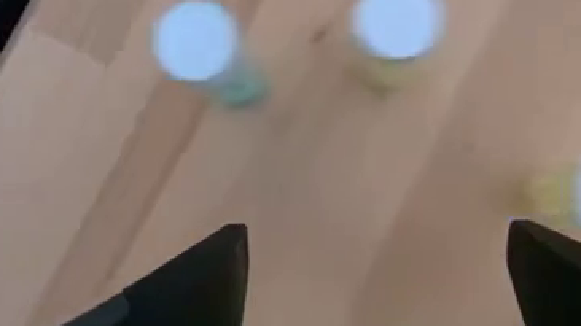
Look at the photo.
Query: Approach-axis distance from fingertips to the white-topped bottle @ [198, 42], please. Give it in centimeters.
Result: roughly 6.8cm
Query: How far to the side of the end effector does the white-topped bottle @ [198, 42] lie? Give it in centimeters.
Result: left: 5.3cm
